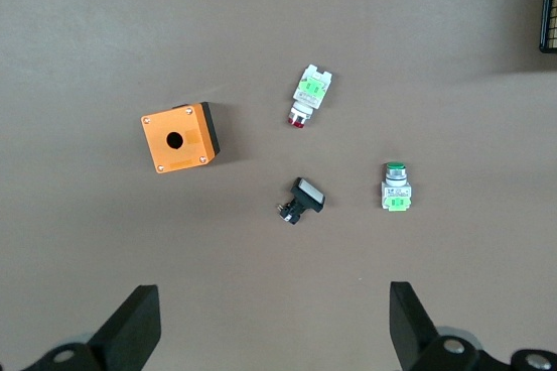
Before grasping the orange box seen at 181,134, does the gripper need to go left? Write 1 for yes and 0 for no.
1

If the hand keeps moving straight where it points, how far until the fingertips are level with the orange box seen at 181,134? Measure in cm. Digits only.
33.4

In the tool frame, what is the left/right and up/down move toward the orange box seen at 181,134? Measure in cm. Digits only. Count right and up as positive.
[-14.3, 4.6]

